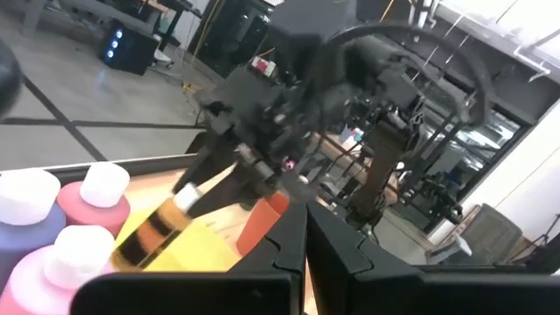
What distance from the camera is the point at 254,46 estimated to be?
15.683 ft

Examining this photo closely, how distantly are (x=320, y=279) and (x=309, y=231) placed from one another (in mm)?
14

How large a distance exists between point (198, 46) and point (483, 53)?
4.401 meters

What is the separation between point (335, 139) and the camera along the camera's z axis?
241.6 cm

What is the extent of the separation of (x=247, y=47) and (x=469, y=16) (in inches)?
127.53

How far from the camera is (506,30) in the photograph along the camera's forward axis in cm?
364.3

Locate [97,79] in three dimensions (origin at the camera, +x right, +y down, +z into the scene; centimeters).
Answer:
(-181.9, -77.6, 288.0)

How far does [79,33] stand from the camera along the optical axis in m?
3.433

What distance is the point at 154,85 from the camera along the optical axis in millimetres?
3674

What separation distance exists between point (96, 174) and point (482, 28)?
4.902 meters

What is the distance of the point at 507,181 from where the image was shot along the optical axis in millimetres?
3767

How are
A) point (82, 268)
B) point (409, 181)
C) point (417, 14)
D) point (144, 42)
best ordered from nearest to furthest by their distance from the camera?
point (82, 268) → point (409, 181) → point (417, 14) → point (144, 42)

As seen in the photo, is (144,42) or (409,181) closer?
(409,181)

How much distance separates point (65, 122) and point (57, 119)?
0.047 m

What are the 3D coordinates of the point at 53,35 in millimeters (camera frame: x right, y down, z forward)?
(-2470, -1337, 3162)

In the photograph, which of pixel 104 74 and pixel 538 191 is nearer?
pixel 104 74

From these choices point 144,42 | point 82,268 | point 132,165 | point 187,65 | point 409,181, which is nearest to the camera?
point 82,268

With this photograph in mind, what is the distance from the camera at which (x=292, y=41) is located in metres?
0.232

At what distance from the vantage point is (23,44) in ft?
8.562

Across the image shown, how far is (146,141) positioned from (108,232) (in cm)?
249.6

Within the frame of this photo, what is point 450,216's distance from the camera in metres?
1.707

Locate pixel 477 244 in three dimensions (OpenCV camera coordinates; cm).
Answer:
(177.6, 78.1, 253.7)

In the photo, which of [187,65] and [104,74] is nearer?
[104,74]
